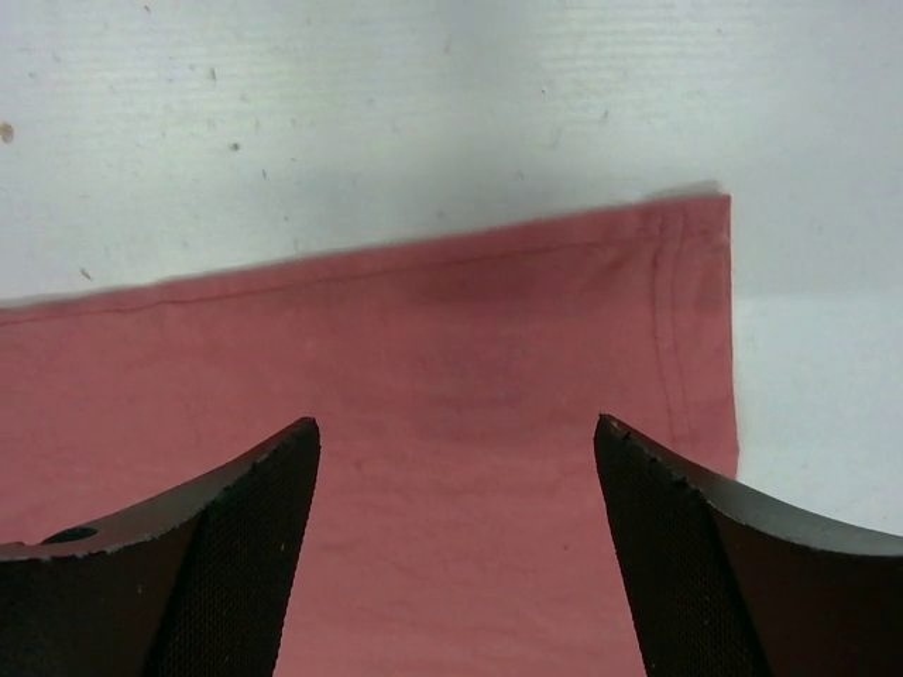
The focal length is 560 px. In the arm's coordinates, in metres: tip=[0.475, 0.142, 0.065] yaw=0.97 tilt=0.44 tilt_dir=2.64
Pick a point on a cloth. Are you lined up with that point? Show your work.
Cloth: at (456, 366)
Going straight down, the gripper lands at: (465, 340)
Offset right in the picture ≈ -0.003 m
Offset up in the picture ≈ -0.009 m
Picture right, in the arm's axes = (cos(yaw), sin(yaw)) = (cos(0.97), sin(0.97)) = (0.565, 0.825)
Picture up, in the arm's axes = (-sin(yaw), cos(yaw)) = (-0.825, 0.565)
Move = offset right · picture right + offset up · picture up = -0.003 · (0.565, 0.825) + (-0.009) · (-0.825, 0.565) = (0.006, -0.008) m
Target = tip + move = (0.475, 0.142) + (0.006, -0.008) = (0.481, 0.134) m
Length of the move = √(0.006² + (-0.008)²) = 0.010 m
Lined up (within 0.02 m)? 0.010 < 0.02, so yes
